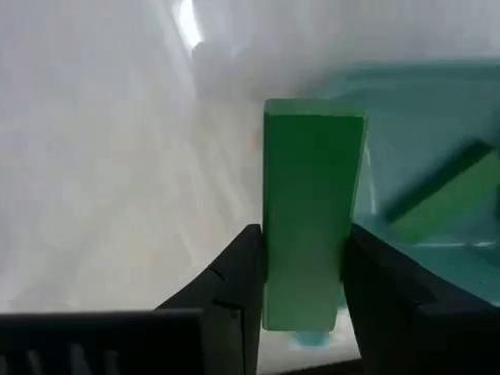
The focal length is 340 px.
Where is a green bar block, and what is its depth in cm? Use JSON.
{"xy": [309, 188], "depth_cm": 9.0}
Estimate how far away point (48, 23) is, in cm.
18.2
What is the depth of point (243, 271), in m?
0.075
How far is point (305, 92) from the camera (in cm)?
20.3
